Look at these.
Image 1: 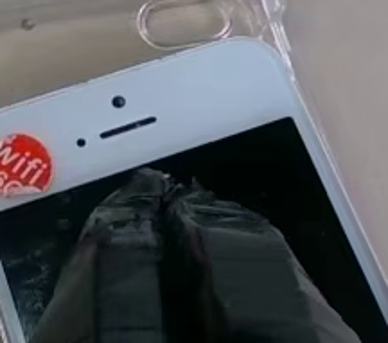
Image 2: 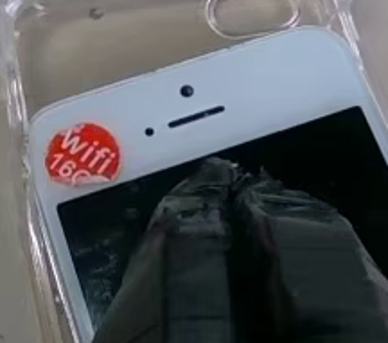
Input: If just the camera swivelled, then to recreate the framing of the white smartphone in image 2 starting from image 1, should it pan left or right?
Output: Left
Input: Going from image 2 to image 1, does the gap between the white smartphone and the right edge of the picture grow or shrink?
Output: Grow
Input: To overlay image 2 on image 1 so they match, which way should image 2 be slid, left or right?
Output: Left
